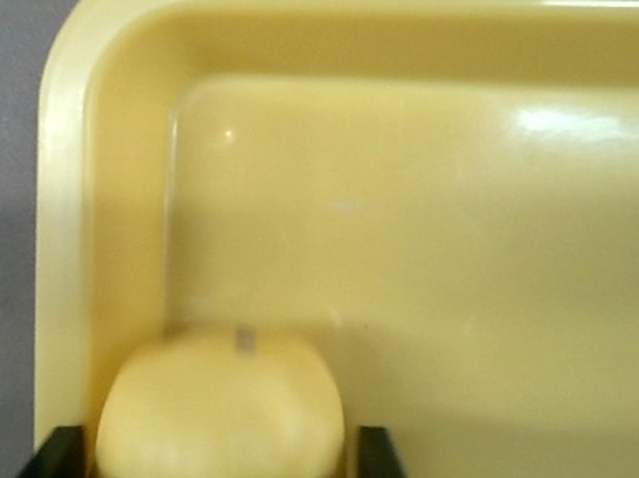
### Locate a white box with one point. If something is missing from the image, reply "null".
null

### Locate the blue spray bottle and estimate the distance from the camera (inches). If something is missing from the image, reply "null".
null

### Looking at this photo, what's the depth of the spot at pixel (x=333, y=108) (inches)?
Approximately 7.0 inches.

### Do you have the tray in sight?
yep

